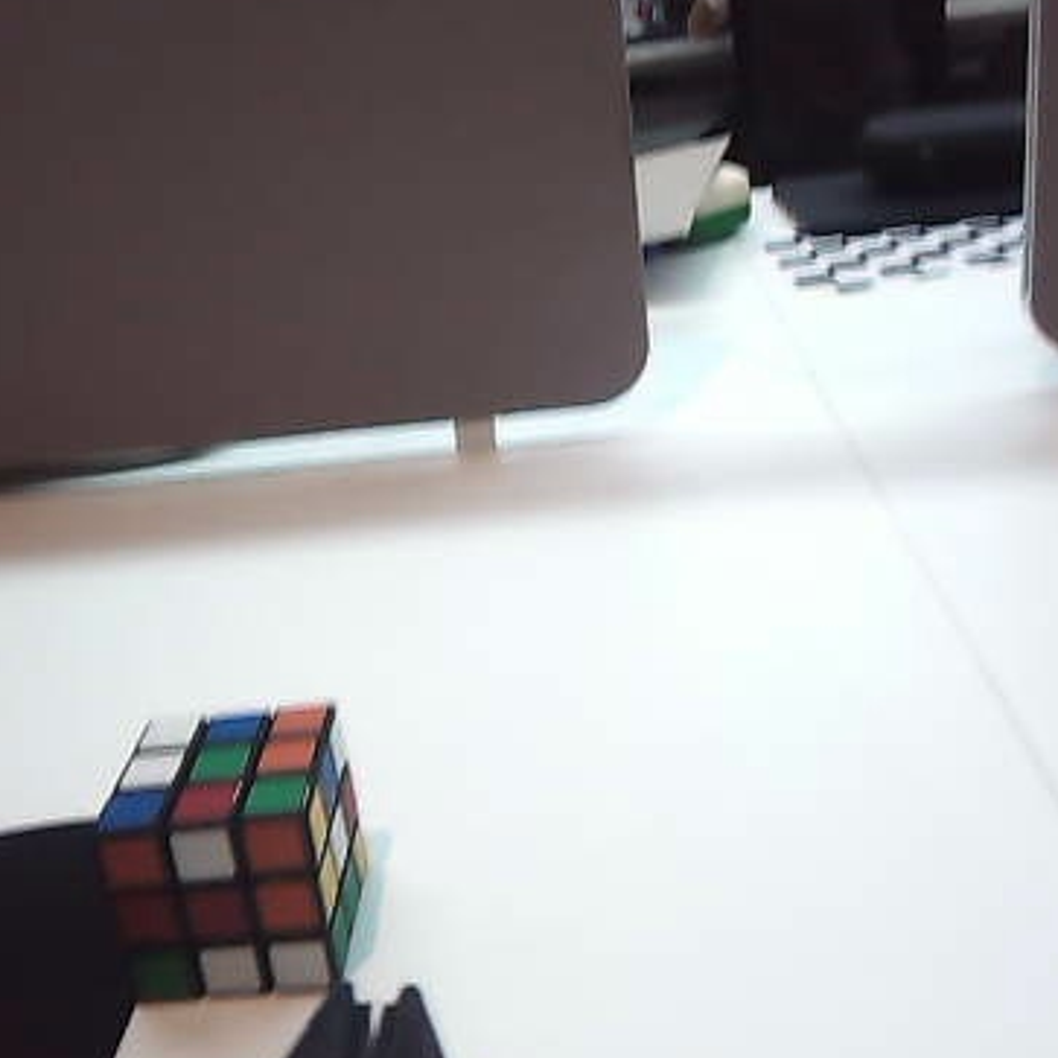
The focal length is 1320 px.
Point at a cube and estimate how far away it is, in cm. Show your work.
Position in the image: (228, 832)
Edge pixels: (219, 715), (245, 991)
Size in the image = √((245 − 219)² + (991 − 715)²) = 277 px
True size ≈ 7.6 cm
Depth = focal length × true size / size in the image = 1320 × 7.6 / 277 = 36.2 cm
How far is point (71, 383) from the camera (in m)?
0.73
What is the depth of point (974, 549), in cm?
56.1
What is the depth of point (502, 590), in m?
0.58
